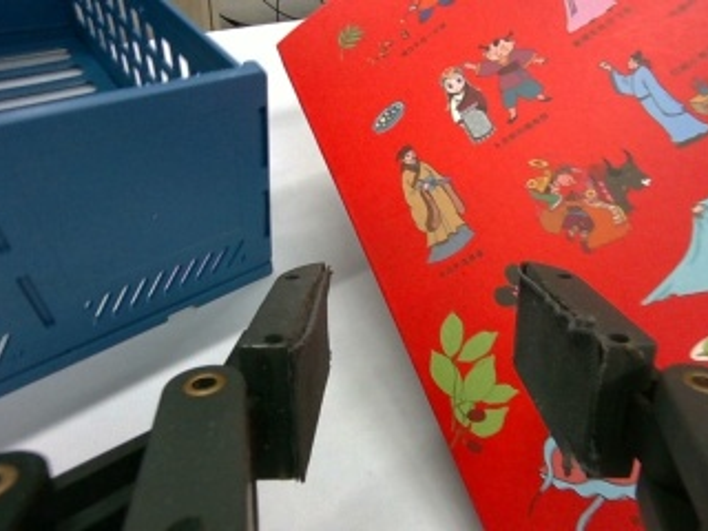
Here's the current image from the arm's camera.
Prompt: Is the spot at 507,366 nearer to the camera than the spot at 178,352, or the other way round? Reply in plain English.
Response: The spot at 507,366 sits closer.

Prompt: How far is the spot at 372,315 from where the picture was taken? Round it. Reply in plain English.
Response: Looks like 8 inches.

Prompt: The spot at 259,211: less than 20 inches from camera? True or false?
Response: true

Prompt: Judging by depth only, is the spot at 532,67 nearer to the viewer than the spot at 377,375? True or false?
Response: true

Prompt: What's the distance from my viewpoint to the spot at 587,350? Round it. Reply in plain English.
Response: 3 inches, roughly.

